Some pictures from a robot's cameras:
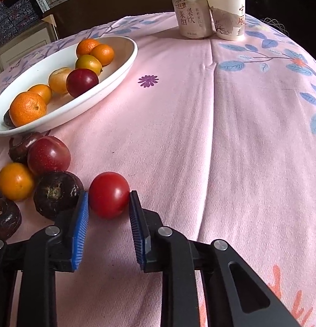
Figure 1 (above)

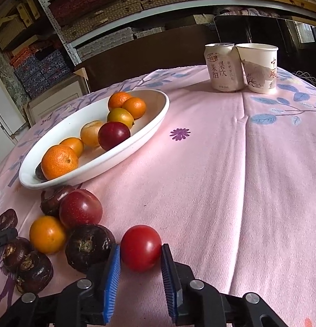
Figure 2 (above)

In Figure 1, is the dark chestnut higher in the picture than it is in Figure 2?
yes

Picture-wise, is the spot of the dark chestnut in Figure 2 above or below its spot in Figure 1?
below

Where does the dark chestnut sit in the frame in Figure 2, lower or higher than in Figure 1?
lower

